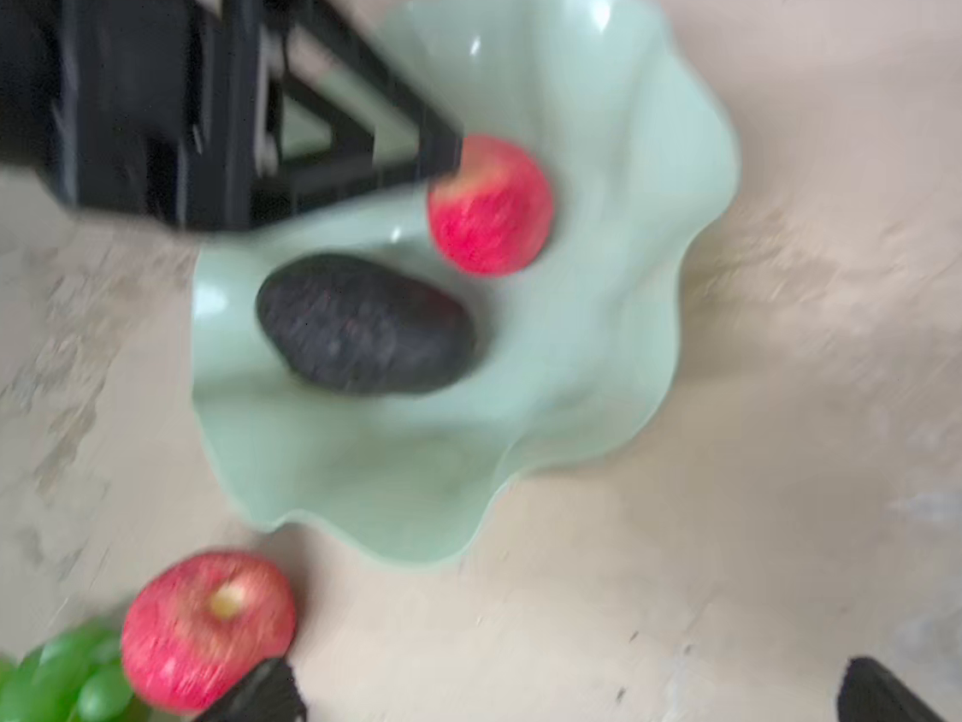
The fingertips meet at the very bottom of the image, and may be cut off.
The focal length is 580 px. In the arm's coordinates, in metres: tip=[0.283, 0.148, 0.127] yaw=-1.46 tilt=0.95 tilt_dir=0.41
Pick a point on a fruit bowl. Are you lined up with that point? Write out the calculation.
Fruit bowl: at (545, 58)
Spot straight below the gripper: (692, 674)
Offset right in the picture ~ -0.031 m
Offset up in the picture ~ 0.221 m
Picture right, in the arm's axes = (cos(yaw), sin(yaw)) = (cos(-1.46), sin(-1.46)) = (0.111, -0.994)
Picture up, in the arm's axes = (-sin(yaw), cos(yaw)) = (0.994, 0.111)
Move = offset right * picture right + offset up * picture up = -0.031 * (0.111, -0.994) + 0.221 * (0.994, 0.111) = (0.216, 0.055) m
Target = tip + move = (0.283, 0.148) + (0.216, 0.055) = (0.499, 0.203) m
Length of the move = sqrt(0.216**2 + 0.055**2) = 0.223 m
Lined up (within 0.02 m)? 0.223 >= 0.02, so no
